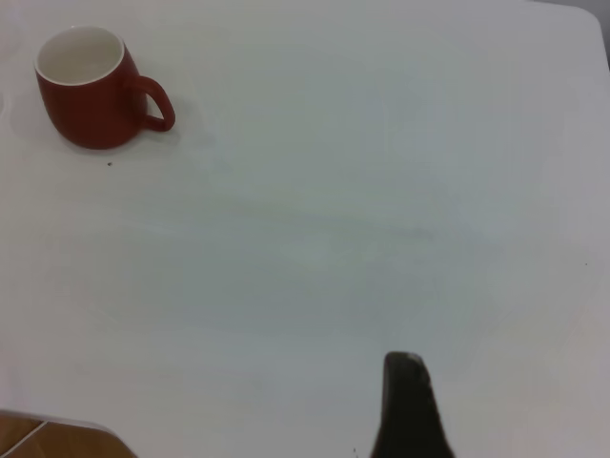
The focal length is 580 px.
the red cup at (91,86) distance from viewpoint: 50.8 centimetres
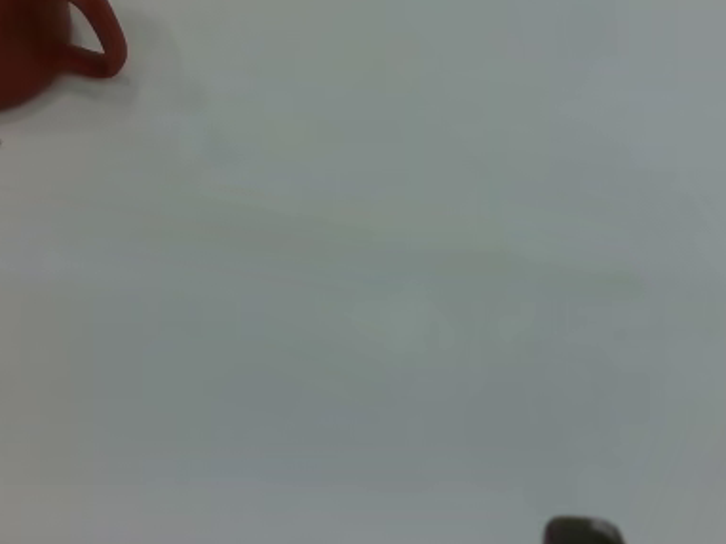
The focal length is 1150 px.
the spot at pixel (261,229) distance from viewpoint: 55.6 centimetres
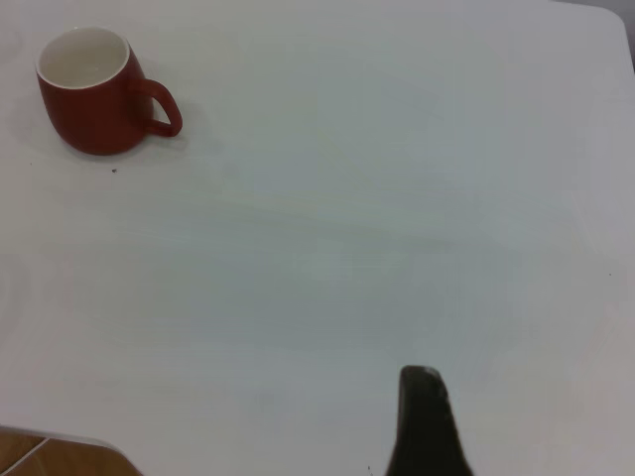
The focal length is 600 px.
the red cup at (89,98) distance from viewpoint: 51.4 centimetres
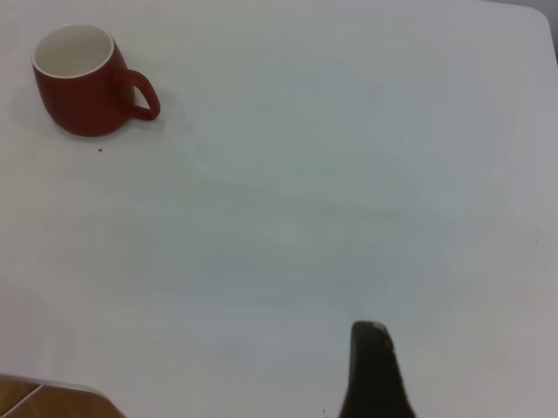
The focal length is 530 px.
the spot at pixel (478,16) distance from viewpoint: 69.9 centimetres
